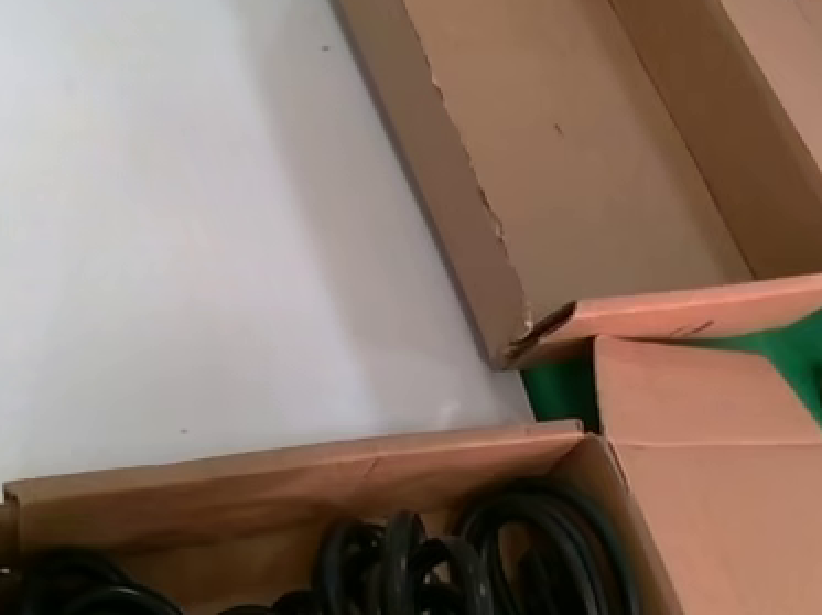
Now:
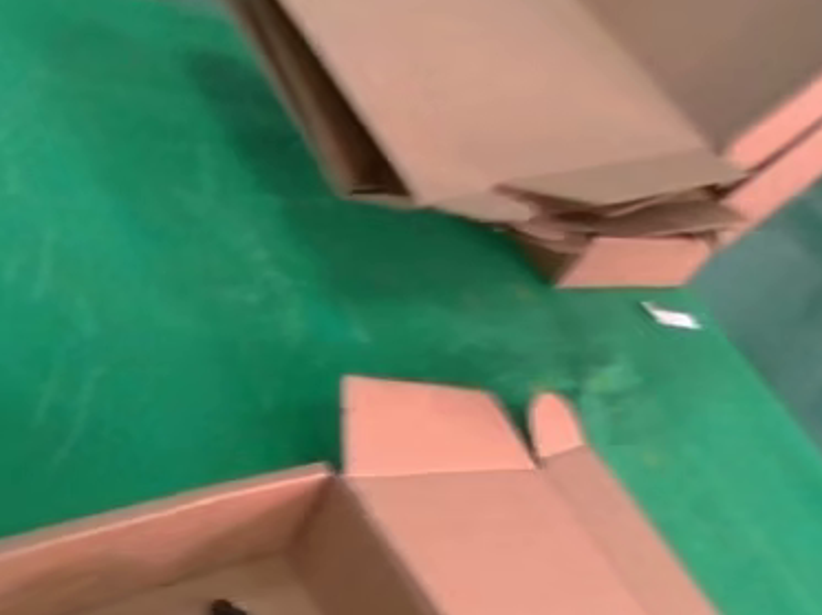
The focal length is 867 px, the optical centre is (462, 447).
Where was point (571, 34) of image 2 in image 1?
out of view
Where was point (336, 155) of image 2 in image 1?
out of view
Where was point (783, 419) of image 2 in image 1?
out of view
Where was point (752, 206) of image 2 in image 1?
out of view
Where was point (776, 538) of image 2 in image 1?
out of view
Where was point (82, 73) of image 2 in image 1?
out of view
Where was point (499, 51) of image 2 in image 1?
out of view
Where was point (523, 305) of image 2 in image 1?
out of view
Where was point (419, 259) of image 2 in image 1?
out of view
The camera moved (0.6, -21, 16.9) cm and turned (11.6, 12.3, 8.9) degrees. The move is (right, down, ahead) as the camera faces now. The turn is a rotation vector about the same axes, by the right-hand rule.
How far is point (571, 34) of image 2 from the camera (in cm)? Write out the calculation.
Match in image 1: out of view, so can't triangulate
Estimated depth ≈ 54.3 cm
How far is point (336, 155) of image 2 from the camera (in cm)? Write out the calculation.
Match in image 1: out of view, so can't triangulate
Estimated depth ≈ 44.8 cm
